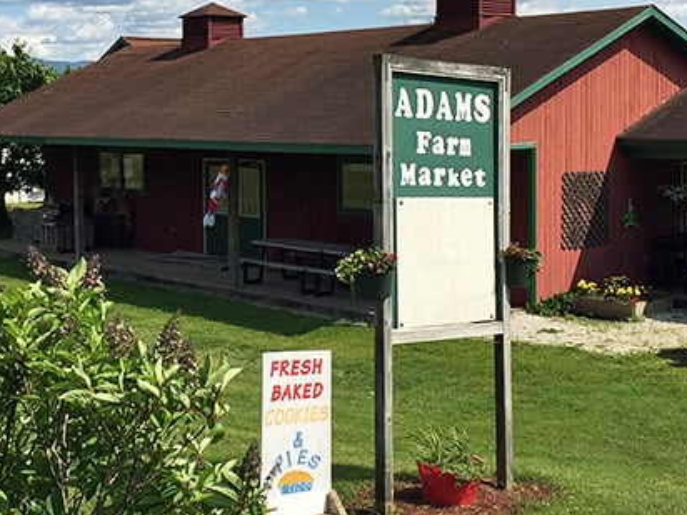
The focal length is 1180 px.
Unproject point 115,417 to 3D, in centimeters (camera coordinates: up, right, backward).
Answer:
(-50, -72, -368)

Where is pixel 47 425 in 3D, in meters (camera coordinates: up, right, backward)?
(-0.56, -0.98, -3.84)

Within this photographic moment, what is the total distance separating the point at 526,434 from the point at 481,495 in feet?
9.89

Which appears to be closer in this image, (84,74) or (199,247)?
(199,247)

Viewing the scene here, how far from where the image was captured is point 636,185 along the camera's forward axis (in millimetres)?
20868

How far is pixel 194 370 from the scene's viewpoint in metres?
3.98

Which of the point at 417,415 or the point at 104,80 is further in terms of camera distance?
the point at 104,80

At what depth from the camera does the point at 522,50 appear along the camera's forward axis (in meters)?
20.3

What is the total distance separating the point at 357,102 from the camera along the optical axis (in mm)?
19874

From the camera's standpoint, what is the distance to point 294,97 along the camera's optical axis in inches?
853

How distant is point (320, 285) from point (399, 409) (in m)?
7.32

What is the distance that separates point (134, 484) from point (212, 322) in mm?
14656

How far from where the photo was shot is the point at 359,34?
83.5ft

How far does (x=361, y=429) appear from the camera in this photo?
1215cm

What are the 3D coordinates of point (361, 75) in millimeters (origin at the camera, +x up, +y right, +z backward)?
(3355, 319, -21848)

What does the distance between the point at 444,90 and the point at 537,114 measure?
34.2 ft

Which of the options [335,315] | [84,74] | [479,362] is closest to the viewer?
[479,362]

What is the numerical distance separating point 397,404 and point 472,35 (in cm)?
1095

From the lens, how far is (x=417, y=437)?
1063 centimetres

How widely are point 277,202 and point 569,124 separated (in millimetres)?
5952

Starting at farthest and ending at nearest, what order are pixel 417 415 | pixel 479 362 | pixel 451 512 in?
pixel 479 362, pixel 417 415, pixel 451 512

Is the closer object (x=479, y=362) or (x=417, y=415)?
(x=417, y=415)

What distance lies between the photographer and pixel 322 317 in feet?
60.4
